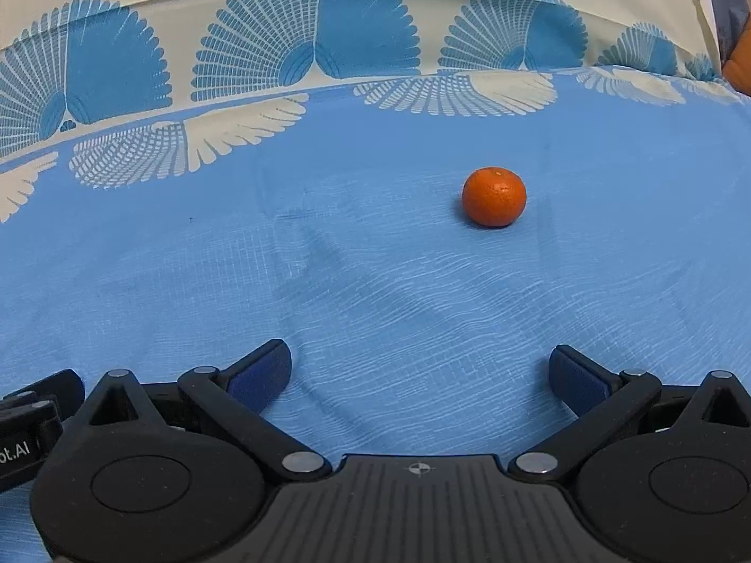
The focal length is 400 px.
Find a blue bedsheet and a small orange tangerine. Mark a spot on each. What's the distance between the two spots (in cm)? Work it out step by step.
Blue bedsheet: at (370, 270), depth ≈ 18.6 cm
Small orange tangerine: at (494, 196), depth ≈ 20.9 cm
Gap in the image plane ≈ 7.4 cm
Depth gap = 20.9 − 18.6 = 2.3 cm
Total distance = √(gap in the image plane² + depth gap²) = √(7.4² + 2.3²) = 7.7 cm
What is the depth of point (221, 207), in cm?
22.6
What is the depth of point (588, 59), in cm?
56.2
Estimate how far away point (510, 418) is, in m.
0.125
